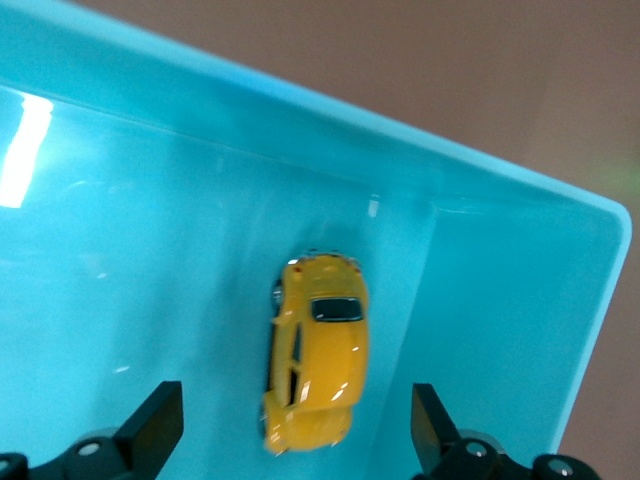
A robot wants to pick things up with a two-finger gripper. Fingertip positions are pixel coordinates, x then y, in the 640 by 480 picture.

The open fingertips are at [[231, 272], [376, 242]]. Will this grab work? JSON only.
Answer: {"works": false, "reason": "off_balance"}

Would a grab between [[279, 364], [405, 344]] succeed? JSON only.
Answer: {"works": false, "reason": "blocked"}

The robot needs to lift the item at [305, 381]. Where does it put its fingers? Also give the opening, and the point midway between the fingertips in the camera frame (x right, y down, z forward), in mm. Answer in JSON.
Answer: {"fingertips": [[237, 367], [373, 342]], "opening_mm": 76, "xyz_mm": [-7, 58, 204]}

